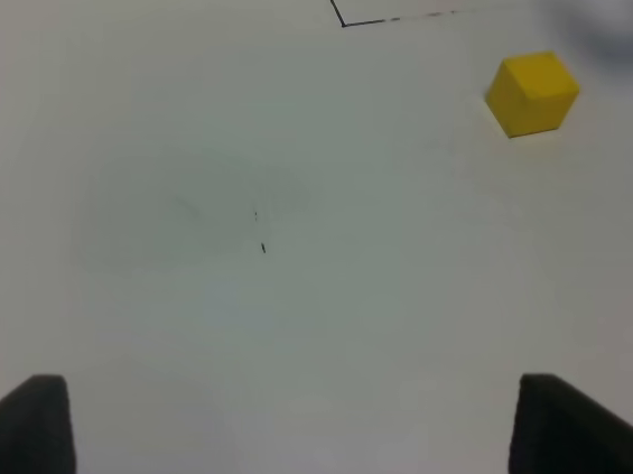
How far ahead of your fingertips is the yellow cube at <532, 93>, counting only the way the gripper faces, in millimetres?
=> 341 millimetres in the pointing direction.
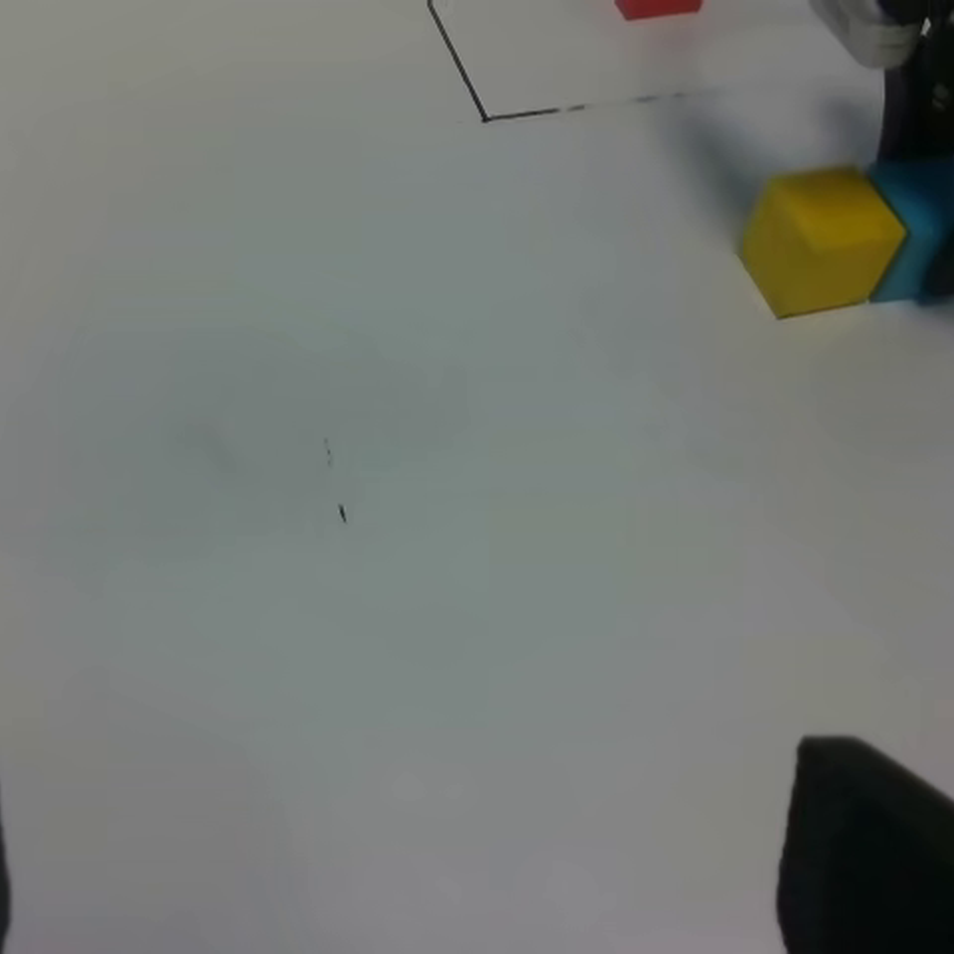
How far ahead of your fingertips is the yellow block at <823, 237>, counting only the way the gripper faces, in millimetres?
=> 341 millimetres in the pointing direction.
